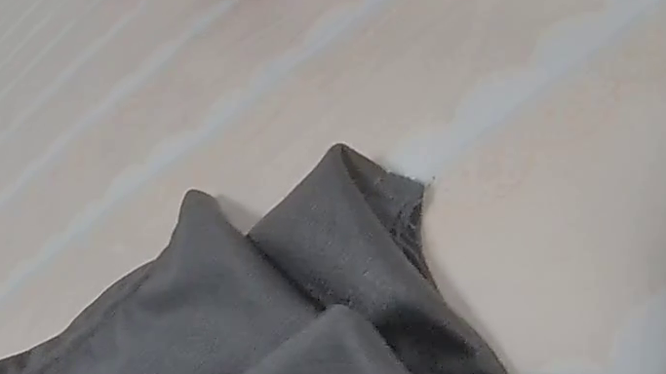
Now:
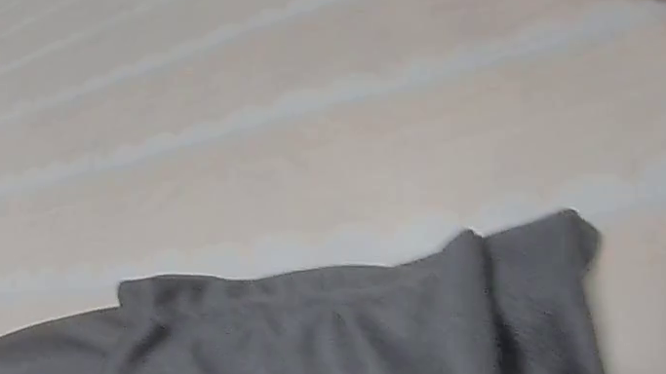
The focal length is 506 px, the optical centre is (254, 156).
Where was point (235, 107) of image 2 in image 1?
[76, 208]
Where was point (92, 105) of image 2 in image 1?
out of view
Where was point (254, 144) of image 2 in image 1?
[98, 237]
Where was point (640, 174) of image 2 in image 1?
[460, 112]
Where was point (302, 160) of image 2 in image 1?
[140, 235]
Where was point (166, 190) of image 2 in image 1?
[32, 313]
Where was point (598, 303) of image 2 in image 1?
[459, 262]
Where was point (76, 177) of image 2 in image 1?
out of view
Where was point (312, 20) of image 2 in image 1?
[130, 100]
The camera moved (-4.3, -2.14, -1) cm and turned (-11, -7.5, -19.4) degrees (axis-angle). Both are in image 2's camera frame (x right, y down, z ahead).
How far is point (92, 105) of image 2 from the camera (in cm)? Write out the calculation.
Same point in image 1: out of view, so can't triangulate
Estimated depth ≈ 34.4 cm
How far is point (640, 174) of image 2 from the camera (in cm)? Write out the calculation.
Same point in image 1: (460, 112)
Lens distortion: too large to triangulate
Estimated depth ≈ 14.4 cm
